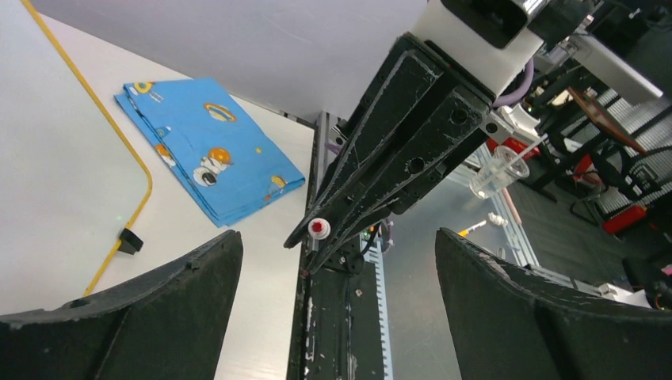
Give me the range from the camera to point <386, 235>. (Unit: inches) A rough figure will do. 24
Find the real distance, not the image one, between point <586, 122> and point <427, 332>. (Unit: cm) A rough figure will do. 405
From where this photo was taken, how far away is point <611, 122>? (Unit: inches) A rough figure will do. 117
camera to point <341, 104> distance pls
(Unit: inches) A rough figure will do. 31
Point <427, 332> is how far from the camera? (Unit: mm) 531
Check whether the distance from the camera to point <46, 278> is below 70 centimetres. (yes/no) yes
